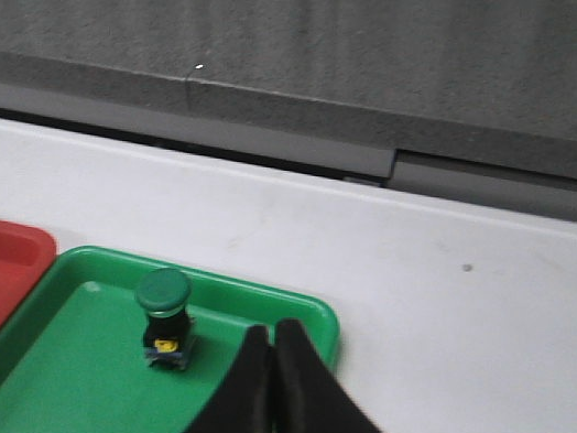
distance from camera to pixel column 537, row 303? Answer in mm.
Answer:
477
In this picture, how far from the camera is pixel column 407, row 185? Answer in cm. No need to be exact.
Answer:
59
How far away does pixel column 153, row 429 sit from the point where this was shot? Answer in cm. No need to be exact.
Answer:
38
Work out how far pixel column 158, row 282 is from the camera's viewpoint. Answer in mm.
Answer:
376
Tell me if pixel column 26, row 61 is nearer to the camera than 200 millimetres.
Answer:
no
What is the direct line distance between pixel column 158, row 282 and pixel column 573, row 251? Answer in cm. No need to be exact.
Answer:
39
